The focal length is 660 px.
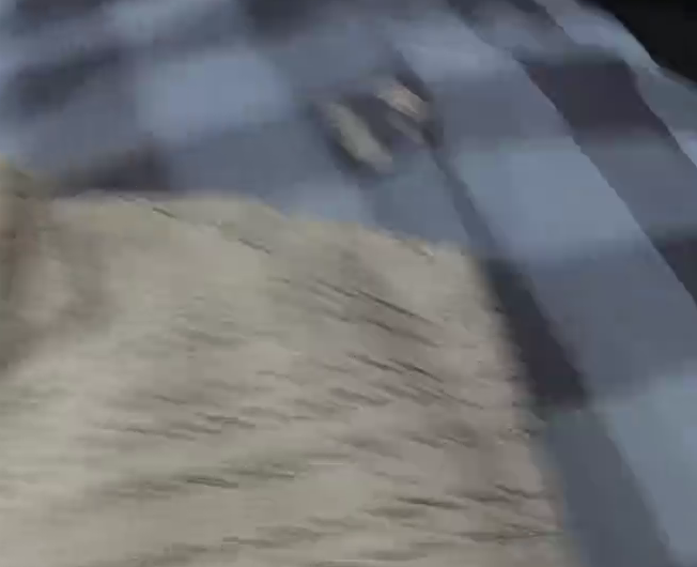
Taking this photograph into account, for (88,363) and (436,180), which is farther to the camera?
(436,180)

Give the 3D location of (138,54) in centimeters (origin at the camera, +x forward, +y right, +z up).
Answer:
(47.7, -15.8, 18.7)

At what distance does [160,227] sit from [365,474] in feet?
0.599

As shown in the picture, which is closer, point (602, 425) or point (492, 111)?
point (602, 425)

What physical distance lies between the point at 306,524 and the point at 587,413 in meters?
0.141

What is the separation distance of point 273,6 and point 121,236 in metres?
0.262

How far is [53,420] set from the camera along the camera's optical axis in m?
0.282

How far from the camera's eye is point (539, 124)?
423 millimetres

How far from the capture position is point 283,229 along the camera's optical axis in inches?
13.99

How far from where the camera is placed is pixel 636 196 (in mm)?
389

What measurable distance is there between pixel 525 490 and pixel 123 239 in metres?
0.243

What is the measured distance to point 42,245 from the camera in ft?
1.098

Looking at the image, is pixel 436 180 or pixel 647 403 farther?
pixel 436 180

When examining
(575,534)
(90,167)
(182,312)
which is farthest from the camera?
(90,167)

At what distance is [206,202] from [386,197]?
0.329 feet

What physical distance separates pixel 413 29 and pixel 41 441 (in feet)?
1.281

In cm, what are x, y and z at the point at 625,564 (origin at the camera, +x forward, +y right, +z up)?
(24.5, 12.0, -11.4)

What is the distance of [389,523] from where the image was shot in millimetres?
243

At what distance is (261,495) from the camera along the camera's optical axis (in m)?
0.256

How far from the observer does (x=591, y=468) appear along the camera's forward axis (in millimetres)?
272

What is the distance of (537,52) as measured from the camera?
0.478m

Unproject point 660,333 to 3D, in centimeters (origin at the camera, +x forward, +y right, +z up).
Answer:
(32.3, 16.4, -1.9)

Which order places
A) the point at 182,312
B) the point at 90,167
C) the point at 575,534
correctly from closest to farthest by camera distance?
the point at 575,534, the point at 182,312, the point at 90,167
